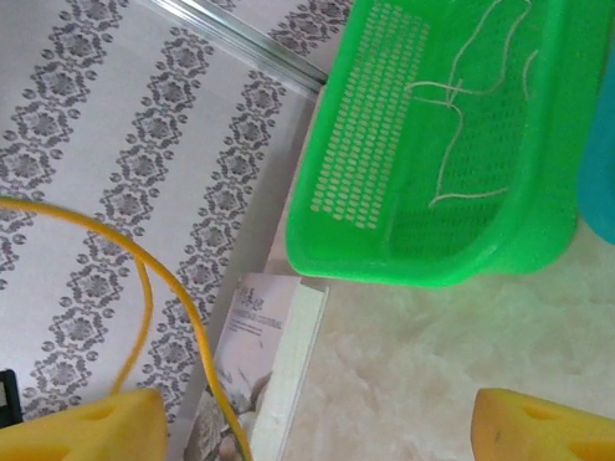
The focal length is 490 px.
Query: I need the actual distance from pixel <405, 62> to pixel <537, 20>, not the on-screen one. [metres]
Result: 0.142 m
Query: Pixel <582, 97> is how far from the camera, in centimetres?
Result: 30.7 cm
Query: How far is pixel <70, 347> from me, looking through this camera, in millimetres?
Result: 650 mm
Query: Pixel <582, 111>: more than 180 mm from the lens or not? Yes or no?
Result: yes
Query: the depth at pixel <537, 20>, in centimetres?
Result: 40.2 cm
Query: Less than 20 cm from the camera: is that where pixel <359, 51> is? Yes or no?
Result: no
